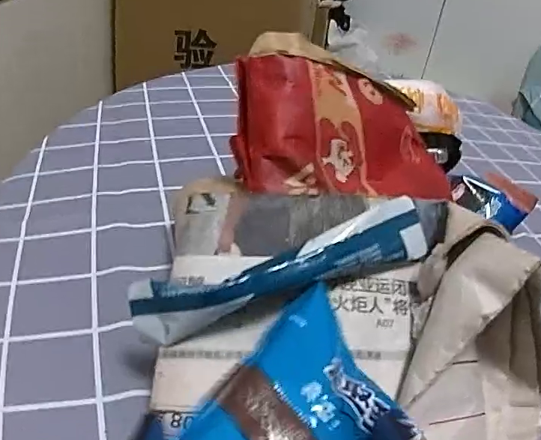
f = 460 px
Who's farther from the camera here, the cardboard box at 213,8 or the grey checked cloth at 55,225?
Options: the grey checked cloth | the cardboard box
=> the cardboard box
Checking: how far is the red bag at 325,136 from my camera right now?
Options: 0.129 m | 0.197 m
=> 0.197 m
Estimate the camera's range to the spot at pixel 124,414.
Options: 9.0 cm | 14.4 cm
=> 14.4 cm
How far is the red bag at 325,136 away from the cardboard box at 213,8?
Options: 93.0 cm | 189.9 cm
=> 93.0 cm
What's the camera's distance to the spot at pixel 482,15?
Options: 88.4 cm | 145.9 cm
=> 145.9 cm
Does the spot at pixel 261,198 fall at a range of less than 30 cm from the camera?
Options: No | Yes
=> Yes
